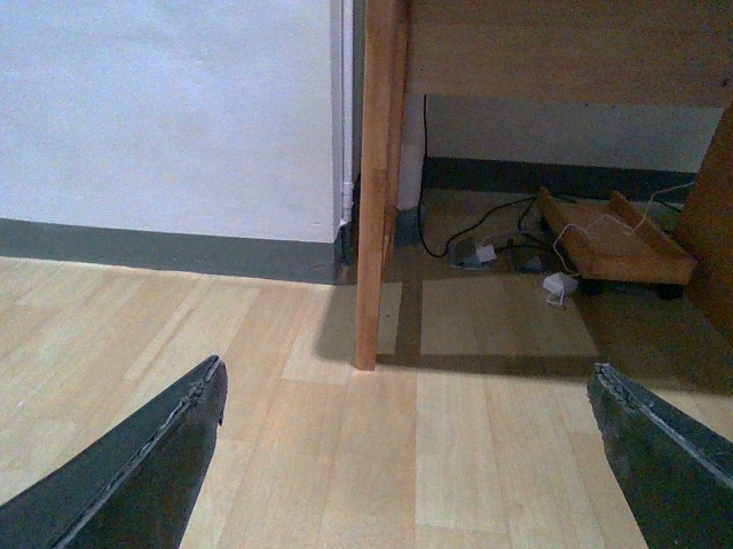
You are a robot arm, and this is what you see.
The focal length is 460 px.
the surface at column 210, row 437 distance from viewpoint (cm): 9.1
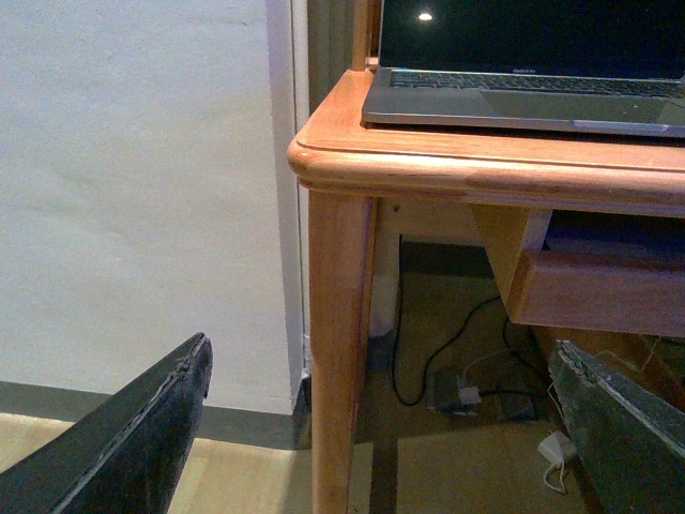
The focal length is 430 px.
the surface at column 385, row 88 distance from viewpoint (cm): 36.2
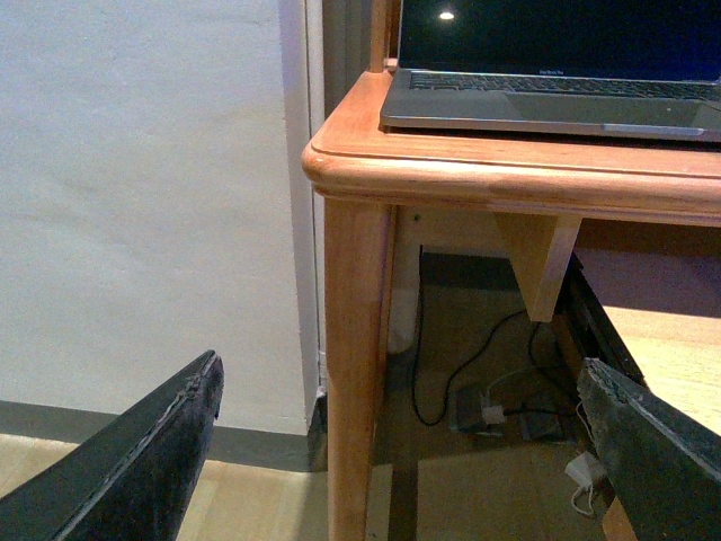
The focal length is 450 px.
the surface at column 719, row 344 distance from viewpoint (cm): 24.4
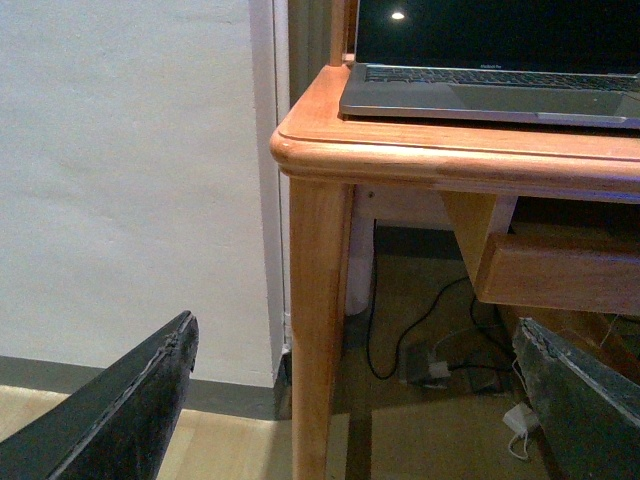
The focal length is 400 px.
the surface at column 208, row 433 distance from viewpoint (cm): 91.6
